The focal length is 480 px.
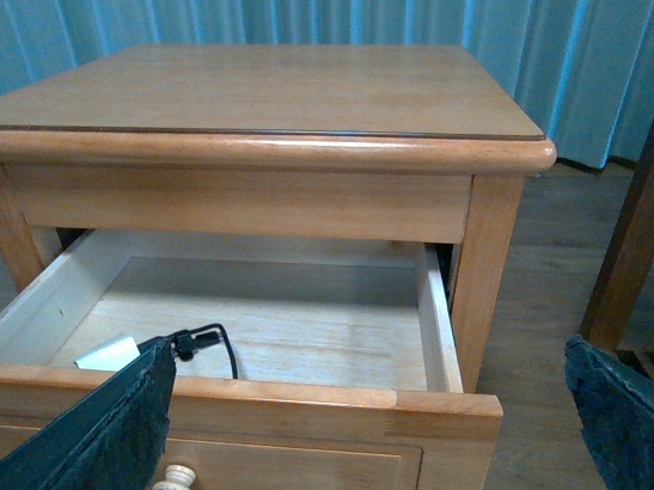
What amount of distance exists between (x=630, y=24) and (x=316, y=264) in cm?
133.1

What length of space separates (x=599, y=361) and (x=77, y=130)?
37.6 cm

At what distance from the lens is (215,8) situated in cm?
131.2

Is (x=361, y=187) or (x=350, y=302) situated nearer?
(x=361, y=187)

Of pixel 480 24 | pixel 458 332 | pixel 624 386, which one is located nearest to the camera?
pixel 624 386

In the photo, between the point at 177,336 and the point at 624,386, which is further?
the point at 177,336

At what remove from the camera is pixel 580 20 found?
136.7cm

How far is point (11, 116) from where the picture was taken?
38.4 centimetres

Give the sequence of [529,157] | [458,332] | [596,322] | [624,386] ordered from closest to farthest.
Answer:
[624,386]
[529,157]
[458,332]
[596,322]

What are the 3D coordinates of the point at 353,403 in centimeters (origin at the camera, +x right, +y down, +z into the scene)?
(1.4, 8.4, 25.2)

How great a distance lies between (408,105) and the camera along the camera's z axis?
0.406 meters

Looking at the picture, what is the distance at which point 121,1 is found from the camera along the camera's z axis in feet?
4.299

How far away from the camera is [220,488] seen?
0.995 ft

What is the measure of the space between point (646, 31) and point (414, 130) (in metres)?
1.432

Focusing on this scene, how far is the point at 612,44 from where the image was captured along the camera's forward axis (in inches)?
54.21

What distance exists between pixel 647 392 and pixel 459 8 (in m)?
1.458

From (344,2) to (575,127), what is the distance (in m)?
0.841

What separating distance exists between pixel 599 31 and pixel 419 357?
1.389m

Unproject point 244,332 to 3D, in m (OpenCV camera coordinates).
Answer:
(-0.079, 0.084, 0.457)

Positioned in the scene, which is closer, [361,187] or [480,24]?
[361,187]

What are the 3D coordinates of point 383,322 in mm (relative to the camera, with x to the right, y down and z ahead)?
(55, 75, 466)

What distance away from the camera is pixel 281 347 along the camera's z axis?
439 mm

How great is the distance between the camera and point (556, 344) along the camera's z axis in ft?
2.790
